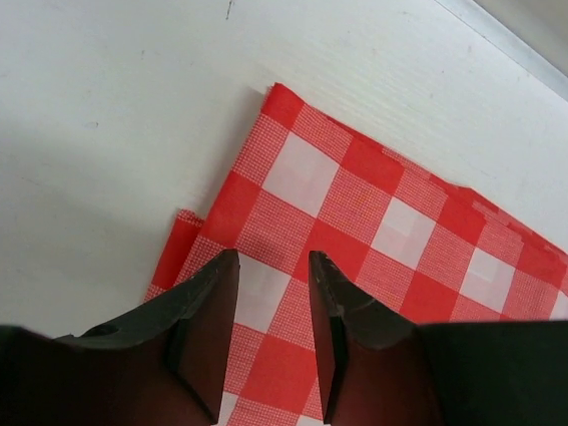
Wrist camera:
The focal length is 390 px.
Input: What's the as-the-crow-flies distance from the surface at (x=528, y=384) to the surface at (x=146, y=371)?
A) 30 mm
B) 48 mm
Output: B) 48 mm
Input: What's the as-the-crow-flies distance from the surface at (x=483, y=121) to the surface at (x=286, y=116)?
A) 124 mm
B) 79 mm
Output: A) 124 mm
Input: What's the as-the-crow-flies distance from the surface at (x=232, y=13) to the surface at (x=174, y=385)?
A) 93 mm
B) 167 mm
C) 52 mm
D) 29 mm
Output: B) 167 mm
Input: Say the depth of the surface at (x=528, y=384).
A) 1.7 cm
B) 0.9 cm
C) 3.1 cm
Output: C) 3.1 cm
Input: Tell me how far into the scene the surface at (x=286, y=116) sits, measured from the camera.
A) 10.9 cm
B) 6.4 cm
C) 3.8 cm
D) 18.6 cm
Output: D) 18.6 cm
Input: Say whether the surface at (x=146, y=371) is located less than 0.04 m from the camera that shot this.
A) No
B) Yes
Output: A) No
